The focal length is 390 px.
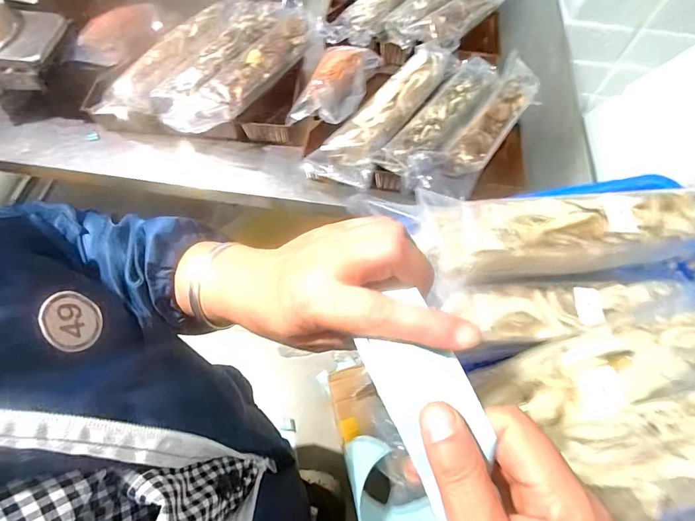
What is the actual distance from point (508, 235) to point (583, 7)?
1225 mm

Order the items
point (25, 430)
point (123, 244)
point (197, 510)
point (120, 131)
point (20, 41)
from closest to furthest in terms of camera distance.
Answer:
point (25, 430) < point (197, 510) < point (123, 244) < point (20, 41) < point (120, 131)

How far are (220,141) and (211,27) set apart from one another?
9.98 inches

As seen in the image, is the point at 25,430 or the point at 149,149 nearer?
the point at 25,430

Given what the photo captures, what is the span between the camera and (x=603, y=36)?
1248 millimetres

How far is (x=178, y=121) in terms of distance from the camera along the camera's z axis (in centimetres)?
79.2

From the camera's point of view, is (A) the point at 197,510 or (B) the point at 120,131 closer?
(A) the point at 197,510

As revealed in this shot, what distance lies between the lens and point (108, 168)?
2.863 ft

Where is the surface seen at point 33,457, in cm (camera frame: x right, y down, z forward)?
(-11.8, 7.4, 14.7)

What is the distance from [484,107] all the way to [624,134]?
479mm

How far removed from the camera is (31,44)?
0.780m

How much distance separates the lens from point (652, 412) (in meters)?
0.320

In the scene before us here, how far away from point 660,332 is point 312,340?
352 mm

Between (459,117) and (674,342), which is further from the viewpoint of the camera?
(459,117)

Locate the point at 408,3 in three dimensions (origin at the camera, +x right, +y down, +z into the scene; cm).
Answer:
(15.3, -64.1, 97.4)

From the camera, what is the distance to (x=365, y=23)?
3.138 ft

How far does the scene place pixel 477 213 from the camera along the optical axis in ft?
1.233

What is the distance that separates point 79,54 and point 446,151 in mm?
830

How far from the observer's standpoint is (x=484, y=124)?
782mm

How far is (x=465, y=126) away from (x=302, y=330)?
2.227 ft

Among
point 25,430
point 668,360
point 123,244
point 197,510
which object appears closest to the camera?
point 25,430

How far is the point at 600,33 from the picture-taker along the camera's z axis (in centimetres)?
124.1

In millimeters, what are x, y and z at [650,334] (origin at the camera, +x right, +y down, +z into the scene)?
(291, 71, 376)
